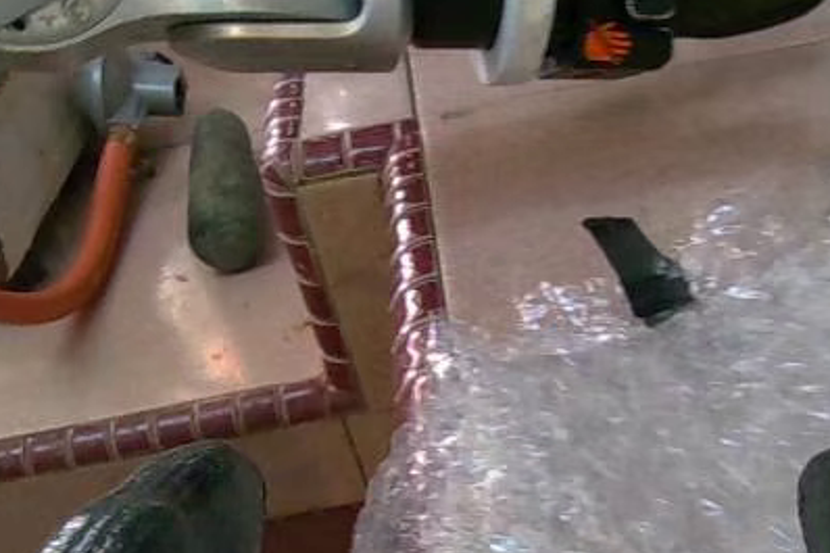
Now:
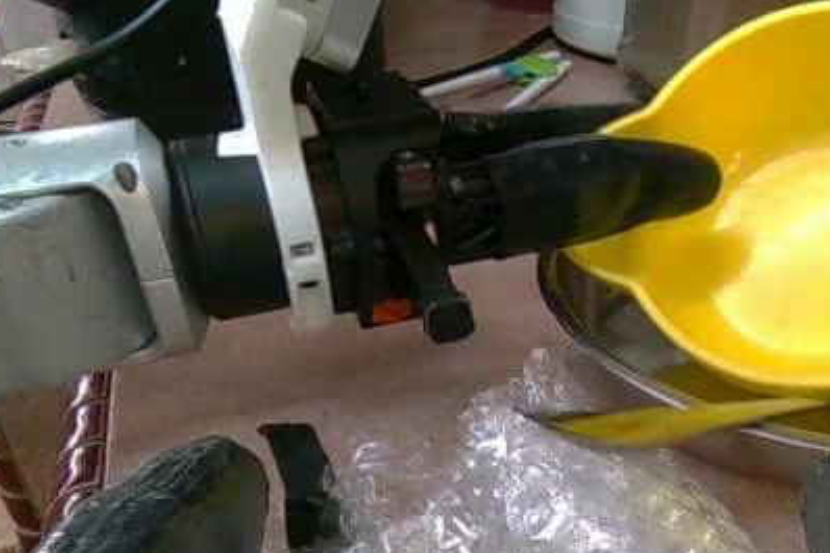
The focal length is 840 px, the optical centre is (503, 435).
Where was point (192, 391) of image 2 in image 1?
[505, 197]
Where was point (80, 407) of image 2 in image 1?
[402, 216]
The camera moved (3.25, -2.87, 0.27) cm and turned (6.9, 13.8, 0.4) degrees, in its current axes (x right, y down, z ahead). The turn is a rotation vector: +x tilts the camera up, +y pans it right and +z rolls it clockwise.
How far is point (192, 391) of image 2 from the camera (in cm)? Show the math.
In image 1: (505, 197)
Lens distortion: small
Corrected for the turn = (505, 197) rotated by (-6.9, -13.8, -0.4) degrees = (300, 299)
Parallax in x = 300 - 192 = 108 px
Pixels from centre = 300 - 503 = -203 px
Depth = (focal length × move right - pixels from centre × move ahead) / parallax = (840 × 3.25 - (-203) × 0.27) / 108 = (2730 - (-54.81)) / 108 = 2784.81 / 108 = 25.8 cm
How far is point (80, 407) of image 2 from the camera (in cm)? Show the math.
In image 1: (402, 216)
Lens distortion: small
Corrected for the turn = (402, 216) rotated by (-6.9, -13.8, -0.4) degrees = (190, 313)
Parallax in x = 190 - 80 = 110 px
Pixels from centre = 190 - 503 = -313 px
Depth = (focal length × move right - pixels from centre × move ahead) / parallax = (840 × 3.25 - (-313) × 0.27) / 110 = (2730 - (-84.51)) / 110 = 2814.51 / 110 = 25.6 cm
